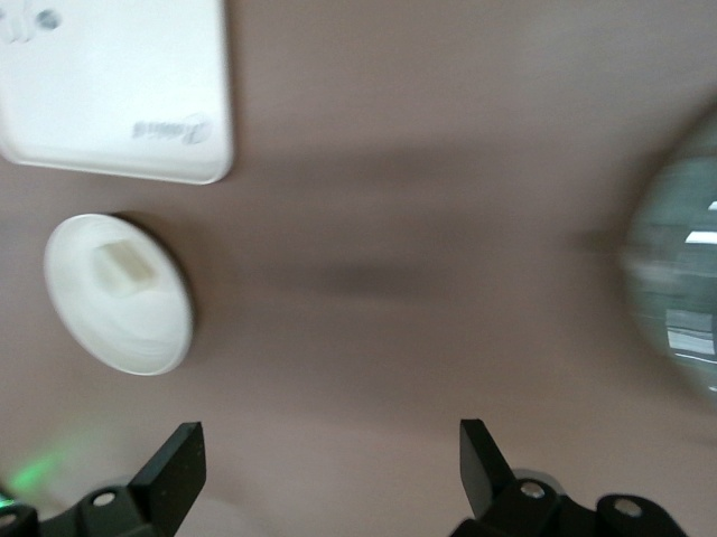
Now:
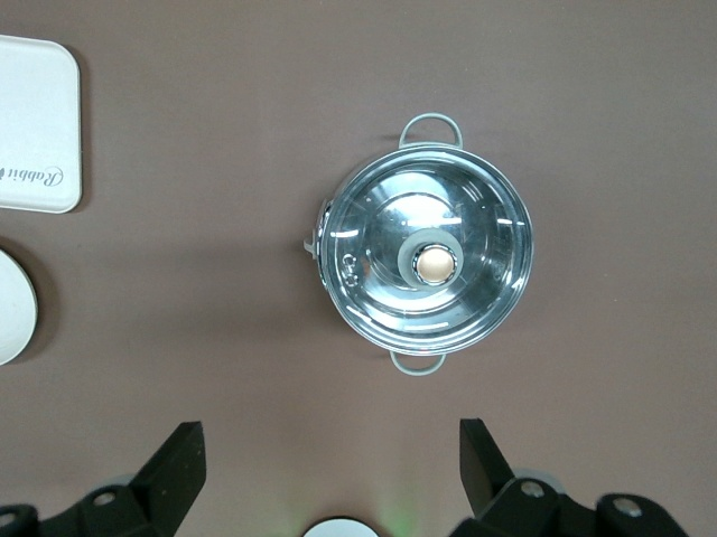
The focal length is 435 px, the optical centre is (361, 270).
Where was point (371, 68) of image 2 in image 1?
out of view
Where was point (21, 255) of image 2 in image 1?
[170, 240]
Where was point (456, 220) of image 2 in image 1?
out of view
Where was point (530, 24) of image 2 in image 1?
out of view
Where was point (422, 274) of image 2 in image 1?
out of view
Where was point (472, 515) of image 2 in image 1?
on the gripper
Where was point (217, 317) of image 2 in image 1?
[425, 345]
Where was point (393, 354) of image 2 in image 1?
out of view
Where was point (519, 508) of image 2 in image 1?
on the gripper
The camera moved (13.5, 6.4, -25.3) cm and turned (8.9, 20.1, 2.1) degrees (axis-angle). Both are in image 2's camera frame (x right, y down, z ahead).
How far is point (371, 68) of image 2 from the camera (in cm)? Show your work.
In image 1: out of view, so can't triangulate
Depth ~ 57.5 cm
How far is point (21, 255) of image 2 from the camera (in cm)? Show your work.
In image 1: (170, 240)
Lens distortion: small
Without the rotation = (170, 240) rotated by (-8.9, -20.1, -2.1) degrees = (-57, 322)
Disparity in x = -57 - 21 = -78 px
Pixels from centre = -57 - 361 = -418 px
Depth = (focal length * move right - pixels from centre * move ahead) / disparity = (435 * 13.5 - (-418) * (-25.3)) / (-78) = (5872.5 - 10575.4) / (-78) = -4702.9 / (-78) = 60.3 cm
